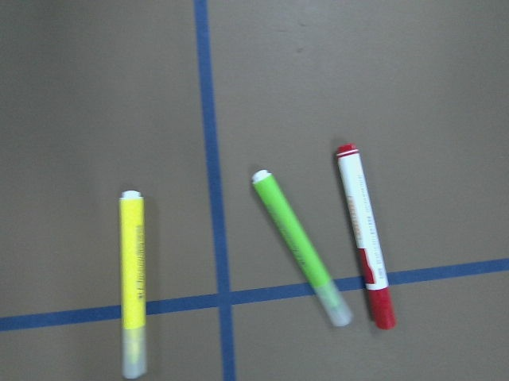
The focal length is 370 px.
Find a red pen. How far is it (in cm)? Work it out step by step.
Pixel: (348, 158)
Endpoints: (345, 144), (387, 328)
Apparent size = √((387 - 345)² + (328 - 144)²) = 189 px
Physical size ≈ 14.4 cm
Distance = focal length · physical size / apparent size = 370 · 14.4 / 189 = 28.2 cm
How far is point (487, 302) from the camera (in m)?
0.301
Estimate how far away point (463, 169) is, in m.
0.301
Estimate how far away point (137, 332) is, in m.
0.262
